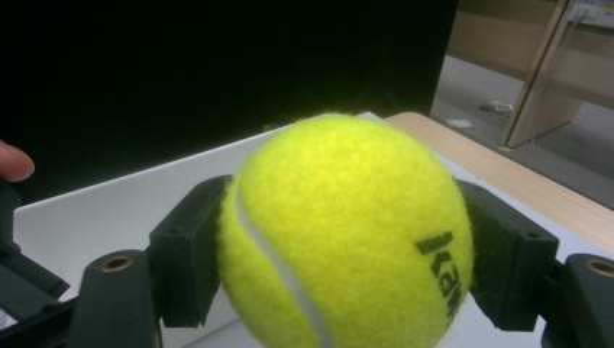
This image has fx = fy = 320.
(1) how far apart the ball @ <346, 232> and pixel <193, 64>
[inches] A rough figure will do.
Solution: 44 inches
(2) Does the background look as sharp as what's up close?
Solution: No, the background looks softer and a bit blurry compared with the foreground.
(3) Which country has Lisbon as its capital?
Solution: Portugal
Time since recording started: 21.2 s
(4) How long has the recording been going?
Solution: 21.2 seconds
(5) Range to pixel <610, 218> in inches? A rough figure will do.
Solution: 14 inches
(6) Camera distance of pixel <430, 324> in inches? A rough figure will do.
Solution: 3 inches
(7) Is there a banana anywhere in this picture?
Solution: No, there is no banana in view.
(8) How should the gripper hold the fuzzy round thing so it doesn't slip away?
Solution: Squeeze it gently but firmly from opposite sides, near its widest part.
